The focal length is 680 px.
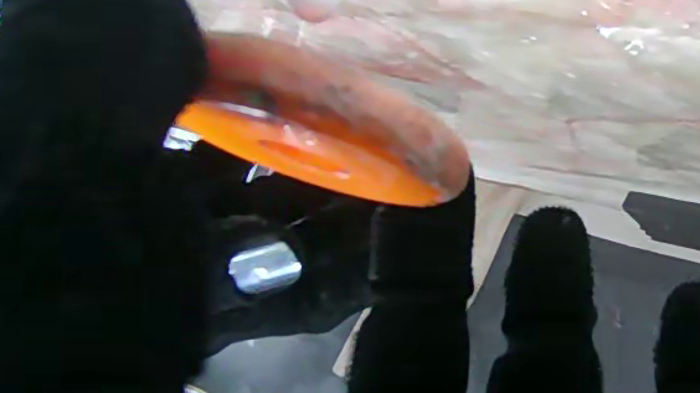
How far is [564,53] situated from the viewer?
1.128 feet

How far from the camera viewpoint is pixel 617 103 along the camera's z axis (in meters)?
0.387

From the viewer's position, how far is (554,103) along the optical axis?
1.420ft

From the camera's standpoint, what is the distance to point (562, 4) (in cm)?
28.8

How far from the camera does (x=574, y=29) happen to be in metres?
0.307

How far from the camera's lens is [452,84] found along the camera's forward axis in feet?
1.570

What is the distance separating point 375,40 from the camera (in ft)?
1.443

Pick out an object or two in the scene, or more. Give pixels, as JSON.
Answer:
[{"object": "orange ring", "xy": [318, 136]}]
